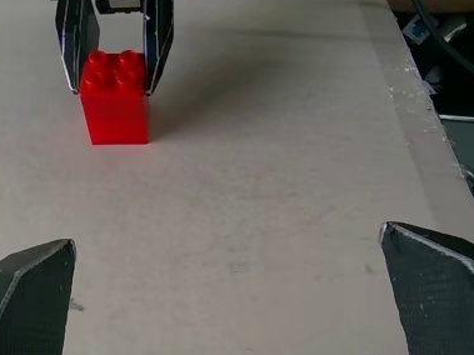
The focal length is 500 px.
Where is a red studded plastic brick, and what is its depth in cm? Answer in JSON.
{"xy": [113, 80], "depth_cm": 24.7}
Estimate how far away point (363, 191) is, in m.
0.233
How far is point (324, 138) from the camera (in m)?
0.260
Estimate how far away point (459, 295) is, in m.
0.074
